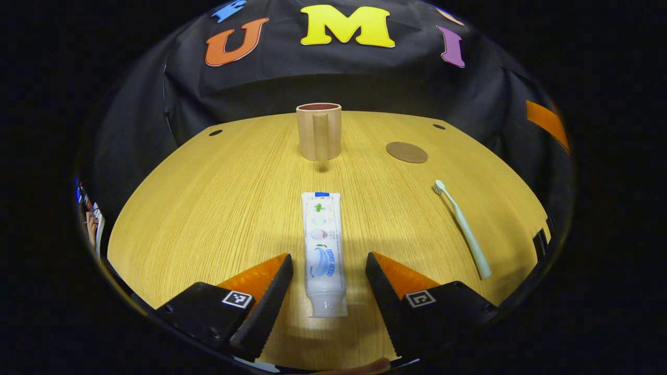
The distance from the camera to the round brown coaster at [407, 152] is 0.295 m.
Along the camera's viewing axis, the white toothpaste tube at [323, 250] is 0.137 m out.
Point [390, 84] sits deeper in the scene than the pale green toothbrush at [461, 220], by 0.309 m.
